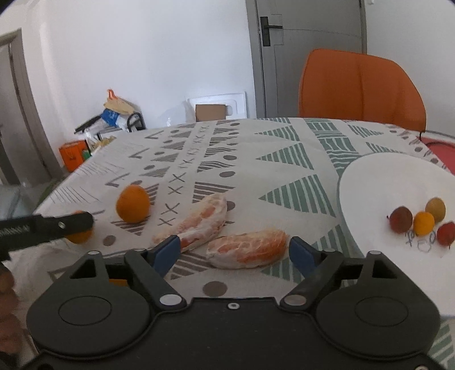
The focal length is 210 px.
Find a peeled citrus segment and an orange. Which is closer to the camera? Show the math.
Peeled citrus segment: pixel (252, 249), depth ≈ 15.8 cm
Orange: pixel (133, 202), depth ≈ 20.7 cm
Comparison: 15.8 < 20.7
Closer to the camera: peeled citrus segment
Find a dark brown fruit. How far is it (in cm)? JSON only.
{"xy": [400, 220], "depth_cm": 15.1}
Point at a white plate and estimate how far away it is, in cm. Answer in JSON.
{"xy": [380, 183], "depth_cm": 19.5}
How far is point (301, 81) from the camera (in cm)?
54.8
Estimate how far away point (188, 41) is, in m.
1.304
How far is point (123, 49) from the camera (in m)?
1.345
